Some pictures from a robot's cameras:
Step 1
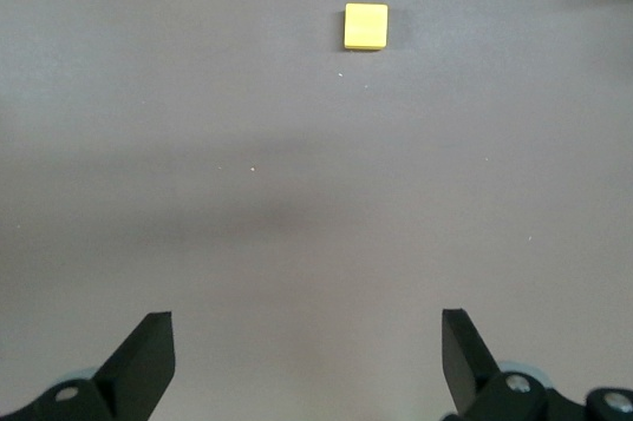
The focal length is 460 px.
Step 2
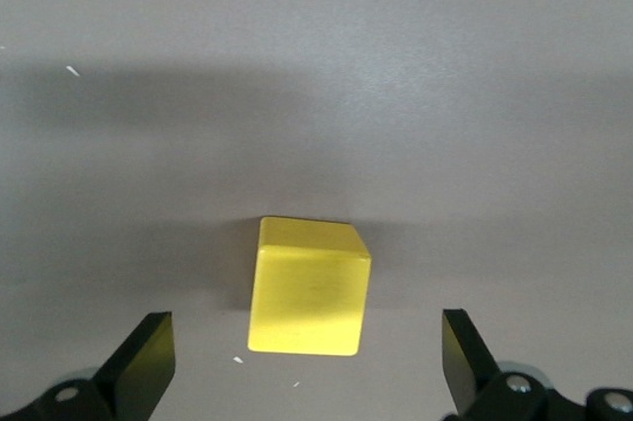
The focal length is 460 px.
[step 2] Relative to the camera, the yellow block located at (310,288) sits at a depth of 0.200m.
